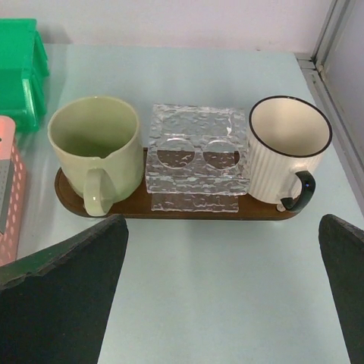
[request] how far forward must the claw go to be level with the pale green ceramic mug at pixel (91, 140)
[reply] 189 mm
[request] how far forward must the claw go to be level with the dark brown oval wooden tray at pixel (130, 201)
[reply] 136 mm
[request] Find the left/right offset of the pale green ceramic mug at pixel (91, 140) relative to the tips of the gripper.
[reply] 148 mm left
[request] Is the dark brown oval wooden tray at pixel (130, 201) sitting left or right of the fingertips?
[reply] left
